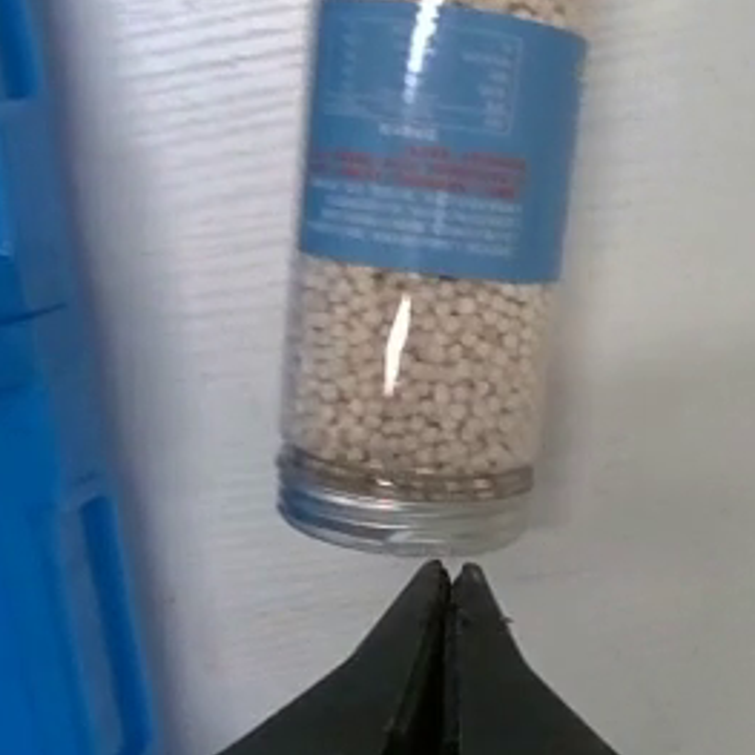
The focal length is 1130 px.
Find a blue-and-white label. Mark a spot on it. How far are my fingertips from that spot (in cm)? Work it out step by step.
Where the fingertips would meet: at (449, 593), depth ≈ 14.9 cm
Blue-and-white label: at (443, 104), depth ≈ 21.4 cm
Ahead = object depth - fingertip depth = 21.4 - 14.9 = 6.5 cm
Right of the fingertips ≈ -0.4 cm
Down from the fingertips ≈ -8.6 cm
Total distance = sqrt(ahead^2 + right^2 + down^2) = sqrt(6.5^2 + (-0.4)^2 + (-8.6)^2) = 10.8 cm
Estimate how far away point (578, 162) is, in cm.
27.3
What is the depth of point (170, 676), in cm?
30.2
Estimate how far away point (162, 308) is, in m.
0.279
